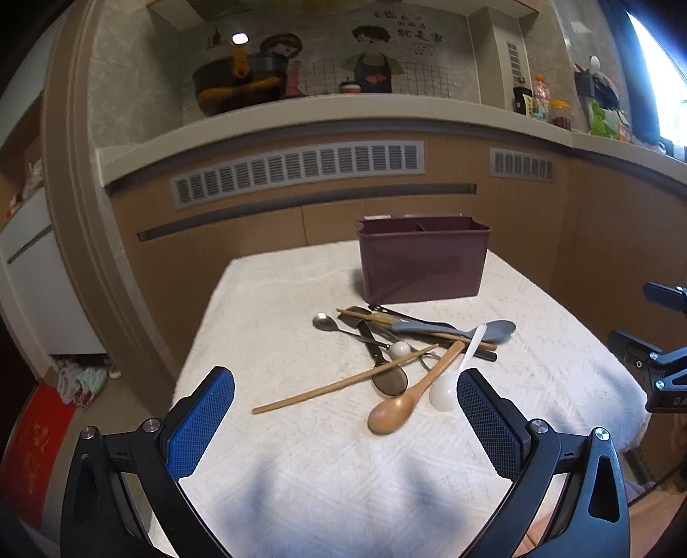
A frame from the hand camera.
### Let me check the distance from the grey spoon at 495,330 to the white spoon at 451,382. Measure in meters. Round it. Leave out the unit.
0.11

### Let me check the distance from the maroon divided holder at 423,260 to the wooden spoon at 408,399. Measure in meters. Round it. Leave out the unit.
0.19

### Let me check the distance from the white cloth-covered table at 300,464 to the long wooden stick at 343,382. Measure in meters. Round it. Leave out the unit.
0.09

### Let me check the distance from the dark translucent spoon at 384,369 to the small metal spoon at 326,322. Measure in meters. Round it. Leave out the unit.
0.11

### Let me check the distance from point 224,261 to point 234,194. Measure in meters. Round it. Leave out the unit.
0.17

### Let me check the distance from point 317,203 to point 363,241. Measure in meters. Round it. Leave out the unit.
0.29

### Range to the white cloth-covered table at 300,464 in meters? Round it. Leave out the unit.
0.18

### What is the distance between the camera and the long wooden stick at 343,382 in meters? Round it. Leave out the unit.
0.25

